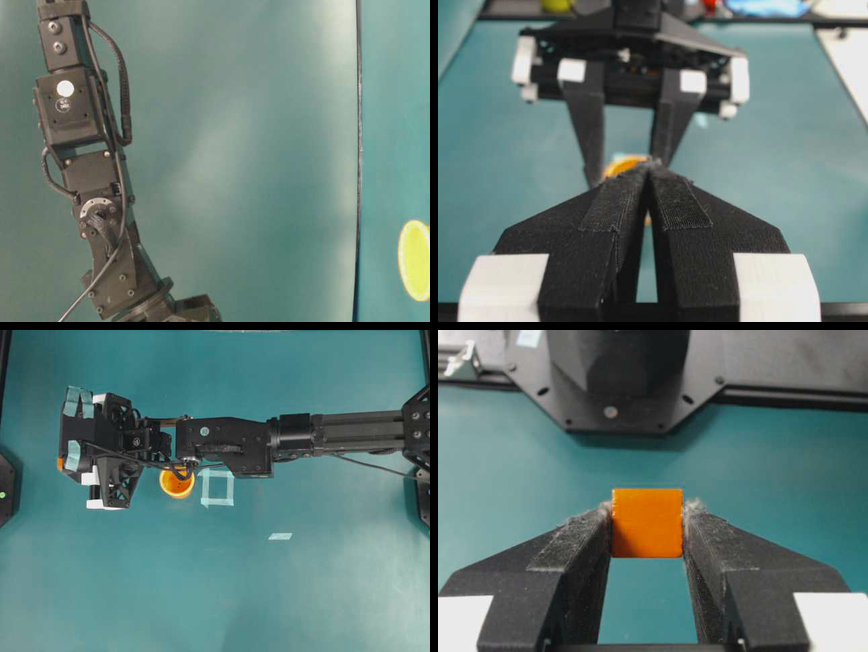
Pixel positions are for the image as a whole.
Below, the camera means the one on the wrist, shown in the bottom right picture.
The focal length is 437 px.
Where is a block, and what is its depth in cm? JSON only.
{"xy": [646, 522], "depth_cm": 15.7}
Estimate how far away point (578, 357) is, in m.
0.318
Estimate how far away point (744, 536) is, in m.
0.114
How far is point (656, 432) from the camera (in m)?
0.346
